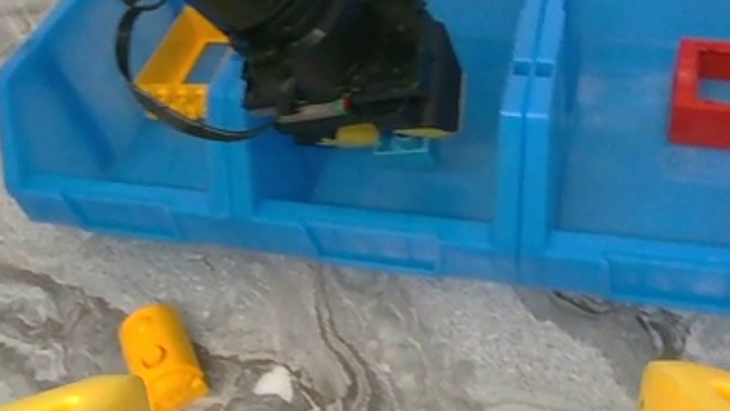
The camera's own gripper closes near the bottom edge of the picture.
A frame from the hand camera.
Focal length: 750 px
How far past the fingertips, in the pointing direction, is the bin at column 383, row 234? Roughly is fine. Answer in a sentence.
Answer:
Looking down the gripper's axis, the fingertips are behind the bin at column 383, row 234 by 25 centimeters.
